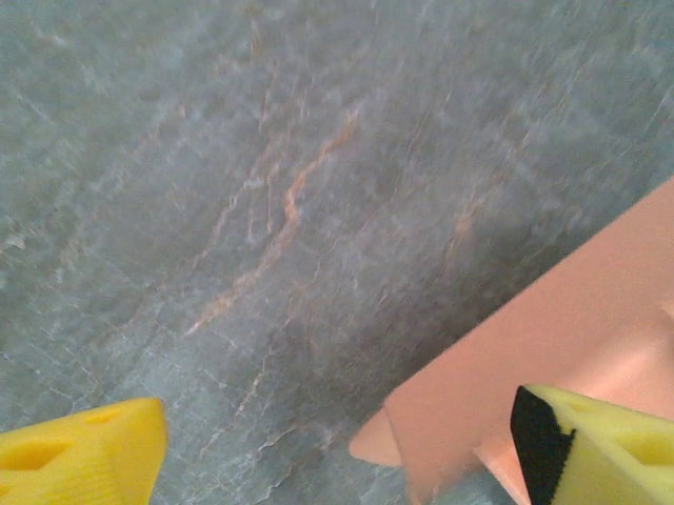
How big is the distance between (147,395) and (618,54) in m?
0.41

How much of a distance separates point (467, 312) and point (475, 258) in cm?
3.6

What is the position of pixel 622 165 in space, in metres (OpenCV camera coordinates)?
(0.210, -0.063, 0.295)

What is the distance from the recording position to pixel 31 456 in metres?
0.07

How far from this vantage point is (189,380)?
0.783 feet

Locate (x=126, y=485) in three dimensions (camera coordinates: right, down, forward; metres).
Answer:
(-0.039, 0.044, 0.079)

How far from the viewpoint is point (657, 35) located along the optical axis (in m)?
0.32

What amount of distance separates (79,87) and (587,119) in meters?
0.35

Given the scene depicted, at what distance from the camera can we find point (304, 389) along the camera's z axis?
0.800ft

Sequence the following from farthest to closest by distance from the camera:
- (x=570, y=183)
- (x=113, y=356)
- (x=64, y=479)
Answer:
1. (x=570, y=183)
2. (x=113, y=356)
3. (x=64, y=479)

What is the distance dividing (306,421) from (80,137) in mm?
226

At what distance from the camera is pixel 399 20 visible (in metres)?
0.30

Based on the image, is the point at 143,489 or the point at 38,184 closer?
the point at 143,489

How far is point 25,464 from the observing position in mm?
70

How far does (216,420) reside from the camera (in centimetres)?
23.6

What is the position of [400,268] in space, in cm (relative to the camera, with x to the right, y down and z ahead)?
(4.4, 1.0, 26.4)

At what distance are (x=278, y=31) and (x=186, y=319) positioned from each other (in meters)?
0.21

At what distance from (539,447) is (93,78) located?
1.032 ft

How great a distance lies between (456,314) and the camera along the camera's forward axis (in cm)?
26.2

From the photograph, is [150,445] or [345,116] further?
[345,116]

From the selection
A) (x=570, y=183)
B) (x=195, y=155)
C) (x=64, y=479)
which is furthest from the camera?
(x=570, y=183)

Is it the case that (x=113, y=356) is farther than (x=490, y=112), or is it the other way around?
(x=490, y=112)

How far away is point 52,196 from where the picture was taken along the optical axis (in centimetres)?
25.2
